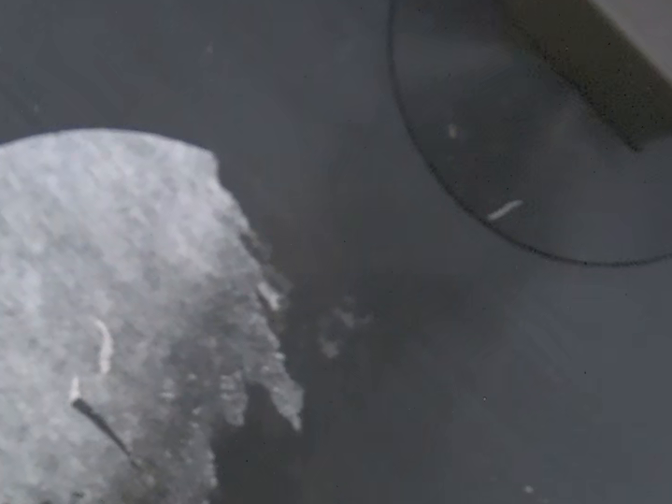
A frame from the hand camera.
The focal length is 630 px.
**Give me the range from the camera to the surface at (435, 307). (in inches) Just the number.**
4.2

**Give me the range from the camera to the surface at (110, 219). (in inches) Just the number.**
3.9

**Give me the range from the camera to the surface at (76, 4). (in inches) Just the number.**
4.2

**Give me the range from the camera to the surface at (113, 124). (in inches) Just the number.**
4.1

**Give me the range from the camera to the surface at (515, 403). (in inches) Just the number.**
4.2

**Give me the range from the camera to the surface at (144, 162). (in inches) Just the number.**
4.0

